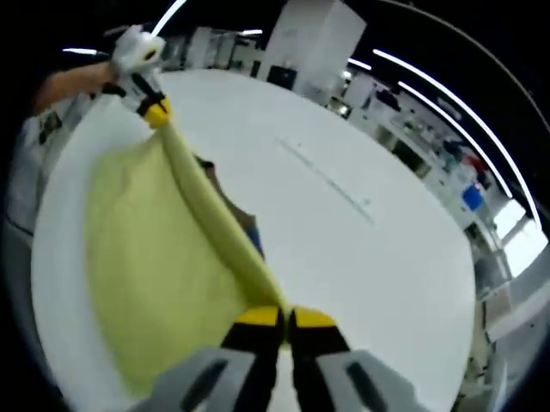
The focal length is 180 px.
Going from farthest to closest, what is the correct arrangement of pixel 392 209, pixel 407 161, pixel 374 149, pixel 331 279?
pixel 407 161 → pixel 374 149 → pixel 392 209 → pixel 331 279

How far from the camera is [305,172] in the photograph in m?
0.330

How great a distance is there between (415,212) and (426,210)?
0.110 metres

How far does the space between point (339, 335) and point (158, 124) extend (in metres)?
0.337

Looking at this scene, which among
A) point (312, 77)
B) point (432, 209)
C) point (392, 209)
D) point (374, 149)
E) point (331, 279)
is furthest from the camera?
point (312, 77)

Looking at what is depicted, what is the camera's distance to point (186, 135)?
30.4 centimetres

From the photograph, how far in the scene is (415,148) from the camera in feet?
5.261

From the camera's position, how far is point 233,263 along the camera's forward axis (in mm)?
147

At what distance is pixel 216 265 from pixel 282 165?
0.756 feet

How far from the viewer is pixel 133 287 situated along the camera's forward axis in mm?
112

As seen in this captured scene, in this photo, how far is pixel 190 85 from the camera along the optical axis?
2.001ft

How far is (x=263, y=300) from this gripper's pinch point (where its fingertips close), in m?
0.026

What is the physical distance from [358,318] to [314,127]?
22.09 inches

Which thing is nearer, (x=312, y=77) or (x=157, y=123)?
(x=157, y=123)

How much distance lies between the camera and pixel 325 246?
0.230m

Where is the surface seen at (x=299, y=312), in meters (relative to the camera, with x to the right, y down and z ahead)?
(0.010, 0.054, 0.099)

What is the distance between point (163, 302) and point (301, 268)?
147 millimetres

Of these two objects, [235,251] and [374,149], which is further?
[374,149]

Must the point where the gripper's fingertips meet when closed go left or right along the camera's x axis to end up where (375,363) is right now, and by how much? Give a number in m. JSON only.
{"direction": "right", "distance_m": 0.025}

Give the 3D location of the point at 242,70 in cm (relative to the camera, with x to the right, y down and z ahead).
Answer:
(-112.3, -428.9, 366.8)

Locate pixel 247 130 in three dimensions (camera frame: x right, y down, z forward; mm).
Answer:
(-83, -215, 380)

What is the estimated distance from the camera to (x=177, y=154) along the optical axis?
204mm

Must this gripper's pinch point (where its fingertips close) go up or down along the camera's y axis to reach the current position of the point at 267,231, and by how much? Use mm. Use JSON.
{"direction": "up", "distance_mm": 44}

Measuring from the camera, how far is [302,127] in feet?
1.643

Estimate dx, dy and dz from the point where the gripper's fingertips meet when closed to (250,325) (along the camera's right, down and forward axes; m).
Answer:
(-0.028, -0.003, -0.048)

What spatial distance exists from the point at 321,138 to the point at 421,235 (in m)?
0.383

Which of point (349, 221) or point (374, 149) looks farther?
point (374, 149)
